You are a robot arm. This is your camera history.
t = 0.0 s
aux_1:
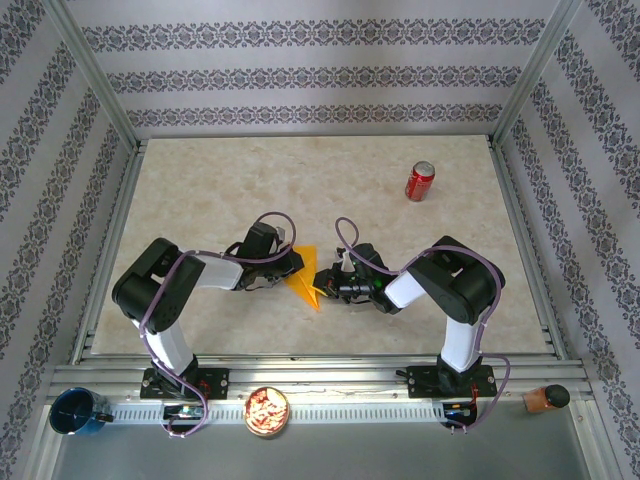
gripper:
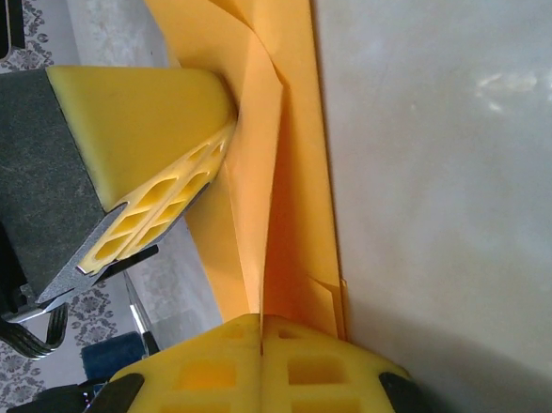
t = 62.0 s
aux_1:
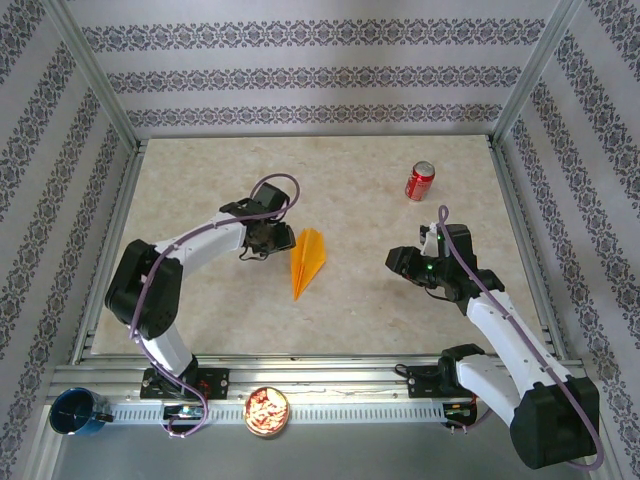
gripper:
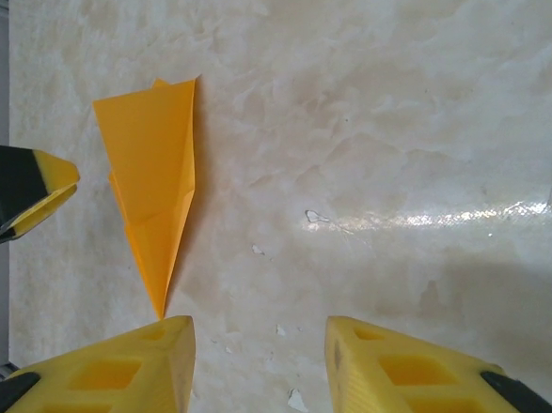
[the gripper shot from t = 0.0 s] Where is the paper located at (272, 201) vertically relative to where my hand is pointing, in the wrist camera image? On the wrist cam picture, the paper located at (272, 201) is away from where the fingers aim, vertically, by 1.3 inches up.
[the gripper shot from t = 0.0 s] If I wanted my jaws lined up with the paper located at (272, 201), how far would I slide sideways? The arm's lateral step to align the jaws with the paper located at (272, 201) is 0.1 inches to the right.
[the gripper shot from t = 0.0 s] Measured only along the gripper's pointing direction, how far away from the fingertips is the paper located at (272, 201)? Ignoring sideways offset, the paper located at (272, 201) is ahead of the fingertips along the gripper's pointing direction by 0.4 inches.
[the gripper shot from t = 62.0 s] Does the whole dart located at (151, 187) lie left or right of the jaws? With the gripper as reference, the whole dart located at (151, 187) sits to the left.
